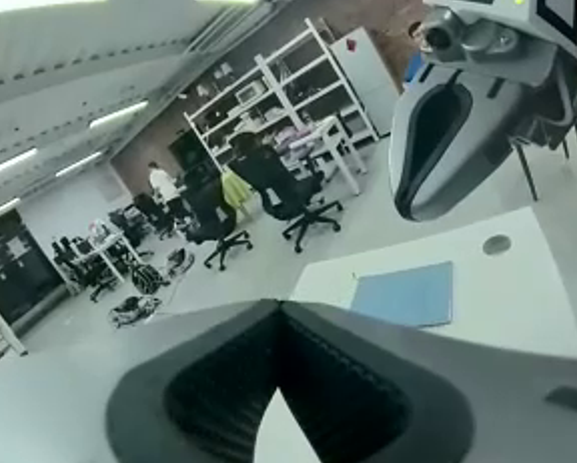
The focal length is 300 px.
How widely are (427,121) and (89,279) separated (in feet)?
20.385

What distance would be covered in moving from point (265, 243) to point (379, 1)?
368.3 centimetres

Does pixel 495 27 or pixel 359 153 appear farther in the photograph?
pixel 359 153

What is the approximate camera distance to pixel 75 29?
6.809ft

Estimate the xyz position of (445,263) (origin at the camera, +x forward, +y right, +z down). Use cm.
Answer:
(59.8, 32.0, 7.5)

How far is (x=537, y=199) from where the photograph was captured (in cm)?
151.8

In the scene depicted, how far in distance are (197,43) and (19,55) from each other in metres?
2.616

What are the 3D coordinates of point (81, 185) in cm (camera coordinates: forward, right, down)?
(483.0, -378.9, -68.9)

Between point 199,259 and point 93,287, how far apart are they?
3014 millimetres

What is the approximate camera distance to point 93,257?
16.785ft

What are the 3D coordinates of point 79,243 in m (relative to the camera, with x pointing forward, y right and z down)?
(4.845, -3.723, 0.369)

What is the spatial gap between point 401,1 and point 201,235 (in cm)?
409.2

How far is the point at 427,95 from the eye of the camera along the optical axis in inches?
7.45

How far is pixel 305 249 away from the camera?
2.734 metres

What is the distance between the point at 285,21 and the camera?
3.966m

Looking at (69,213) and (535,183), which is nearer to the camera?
(535,183)

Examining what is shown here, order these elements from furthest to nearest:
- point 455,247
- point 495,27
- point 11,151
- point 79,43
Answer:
point 11,151 > point 79,43 > point 455,247 > point 495,27

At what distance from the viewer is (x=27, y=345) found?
14.411ft

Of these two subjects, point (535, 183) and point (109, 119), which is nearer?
point (535, 183)

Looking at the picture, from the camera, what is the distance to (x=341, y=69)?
3.734 meters

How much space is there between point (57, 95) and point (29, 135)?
110.1 cm

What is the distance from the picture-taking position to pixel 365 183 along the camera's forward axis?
317.7cm

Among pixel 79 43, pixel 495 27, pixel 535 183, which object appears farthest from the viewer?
pixel 79 43
